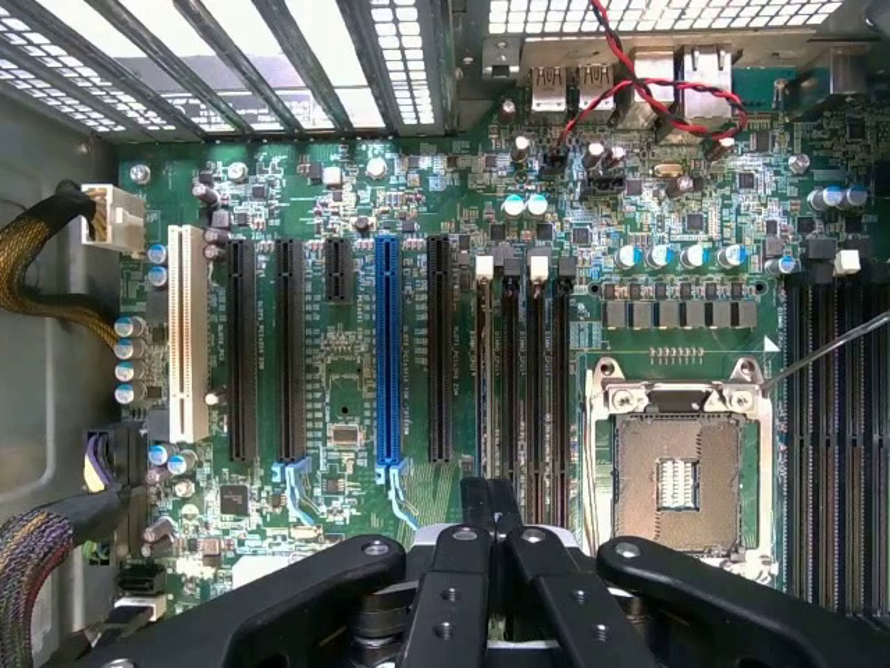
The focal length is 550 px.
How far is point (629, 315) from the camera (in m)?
0.22
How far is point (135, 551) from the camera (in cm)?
22.4
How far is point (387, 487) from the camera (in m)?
0.23
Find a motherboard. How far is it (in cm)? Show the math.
Pixel: (366, 326)
Endpoints: (118, 354), (838, 326)
Size in the image = sqrt((838 - 118)^2 + (354 - 326)^2) = 721 px
Physical size: about 29.1 cm
Distance = focal length * physical size / size in the image = 550 * 29.1 / 721 = 22.2 cm
